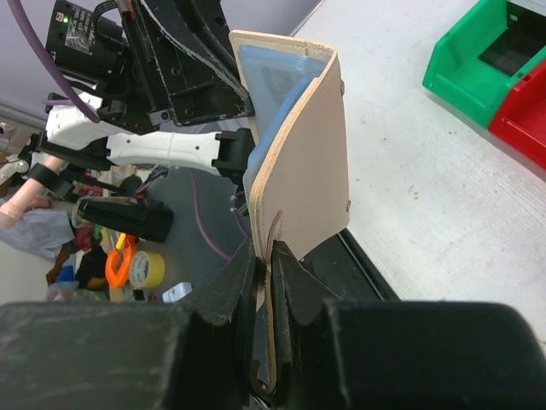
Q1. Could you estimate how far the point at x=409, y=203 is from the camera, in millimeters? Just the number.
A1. 512

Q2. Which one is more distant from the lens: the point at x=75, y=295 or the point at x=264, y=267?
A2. point at x=75, y=295

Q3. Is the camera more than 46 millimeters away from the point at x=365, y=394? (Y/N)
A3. N.

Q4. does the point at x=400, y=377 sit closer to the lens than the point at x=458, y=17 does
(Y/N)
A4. Y.

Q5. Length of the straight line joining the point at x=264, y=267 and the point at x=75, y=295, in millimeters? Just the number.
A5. 2490

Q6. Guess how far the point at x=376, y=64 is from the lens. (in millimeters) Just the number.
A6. 597

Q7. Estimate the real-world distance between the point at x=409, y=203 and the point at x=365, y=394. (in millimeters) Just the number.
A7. 525

